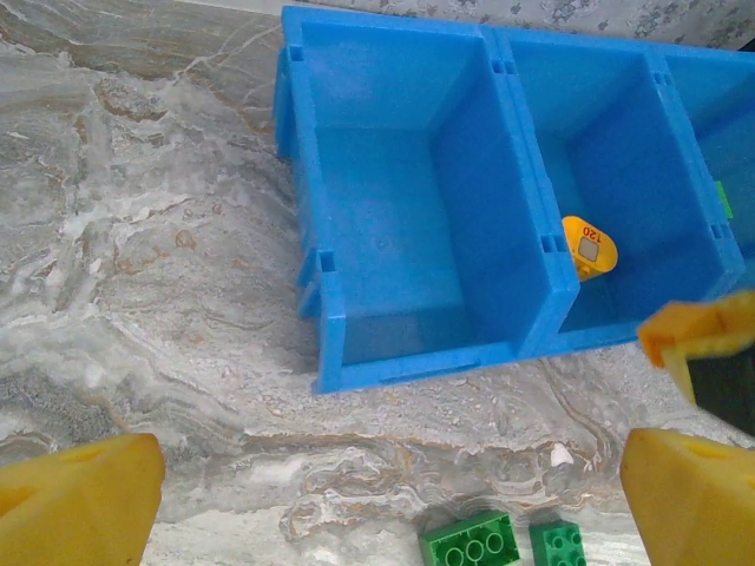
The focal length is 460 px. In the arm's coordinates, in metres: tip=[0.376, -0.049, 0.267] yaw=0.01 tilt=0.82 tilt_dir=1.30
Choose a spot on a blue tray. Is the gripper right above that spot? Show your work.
Blue tray: pixel (444, 142)
Where the gripper would land: (288, 449)
Offset right in the image ≈ 0.116 m
Offset up in the image ≈ 0.256 m
Image right, in the arm's axes = (cos(yaw), sin(yaw)) = (cos(0.01), sin(0.01)) = (1.000, 0.010)
Image up, in the arm's axes = (-sin(yaw), cos(yaw)) = (-0.010, 1.000)
Move = offset right · image right + offset up · image up = 0.116 · (1.000, 0.010) + 0.256 · (-0.010, 1.000) = (0.113, 0.257) m
New position = tip + move = (0.376, -0.049) + (0.113, 0.257) = (0.489, 0.208) m
Distance to move = √(0.113² + 0.257²) = 0.281 m
Lined up (within 0.02 m)? 0.281 ≥ 0.02, so no
